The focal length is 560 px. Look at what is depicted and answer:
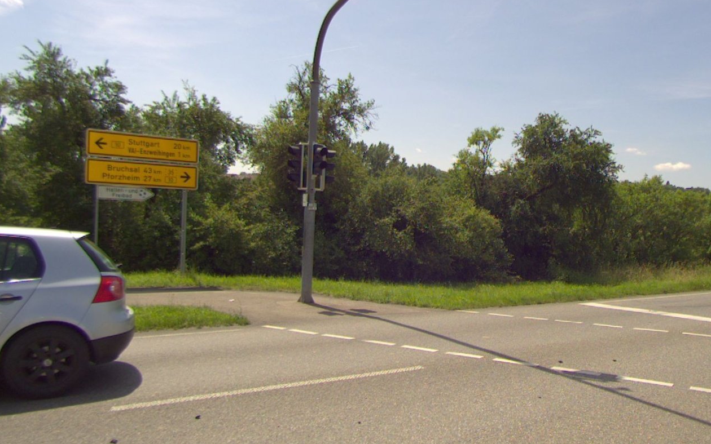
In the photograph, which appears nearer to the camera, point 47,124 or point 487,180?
point 47,124

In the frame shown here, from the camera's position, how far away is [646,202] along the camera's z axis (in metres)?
27.1

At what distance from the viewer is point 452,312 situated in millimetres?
10044

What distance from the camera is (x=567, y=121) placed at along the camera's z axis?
24639 mm

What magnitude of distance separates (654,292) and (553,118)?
1329 cm

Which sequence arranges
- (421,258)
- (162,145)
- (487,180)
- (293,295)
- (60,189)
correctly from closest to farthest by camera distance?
(293,295) → (162,145) → (60,189) → (421,258) → (487,180)

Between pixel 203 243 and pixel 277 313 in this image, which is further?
pixel 203 243

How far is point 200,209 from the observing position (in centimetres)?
1757

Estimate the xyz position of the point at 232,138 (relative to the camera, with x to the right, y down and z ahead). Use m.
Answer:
(-4.34, -2.89, 20.85)

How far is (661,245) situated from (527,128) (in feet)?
39.0

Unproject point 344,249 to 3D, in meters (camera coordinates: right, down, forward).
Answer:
(-0.37, 1.02, 21.48)

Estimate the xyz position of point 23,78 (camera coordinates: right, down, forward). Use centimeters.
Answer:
(-1067, -449, 1970)

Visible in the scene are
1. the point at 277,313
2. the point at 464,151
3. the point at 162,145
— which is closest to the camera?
the point at 277,313

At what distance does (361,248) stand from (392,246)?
9.29ft

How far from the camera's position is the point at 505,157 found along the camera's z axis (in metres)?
27.1

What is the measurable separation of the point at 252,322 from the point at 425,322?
279cm

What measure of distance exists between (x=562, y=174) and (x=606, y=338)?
1836 cm

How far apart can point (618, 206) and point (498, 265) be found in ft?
40.3

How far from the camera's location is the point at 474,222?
22.5 metres

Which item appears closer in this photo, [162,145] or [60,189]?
[162,145]

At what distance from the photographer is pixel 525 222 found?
25316 millimetres

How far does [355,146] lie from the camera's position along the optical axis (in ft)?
77.2

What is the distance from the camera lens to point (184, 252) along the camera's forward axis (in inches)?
736
